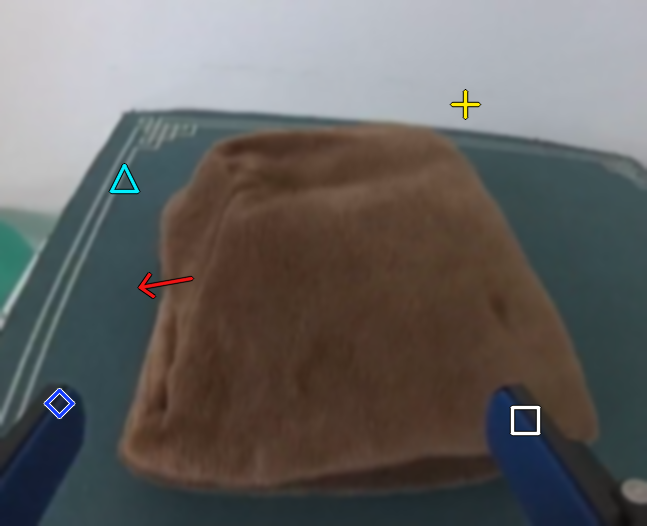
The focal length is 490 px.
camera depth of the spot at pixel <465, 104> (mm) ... 586
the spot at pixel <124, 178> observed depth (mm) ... 471
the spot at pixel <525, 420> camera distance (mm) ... 95
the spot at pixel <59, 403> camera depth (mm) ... 92
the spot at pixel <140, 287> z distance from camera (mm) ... 362
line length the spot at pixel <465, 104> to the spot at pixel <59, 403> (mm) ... 598
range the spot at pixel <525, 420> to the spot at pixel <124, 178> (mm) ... 468
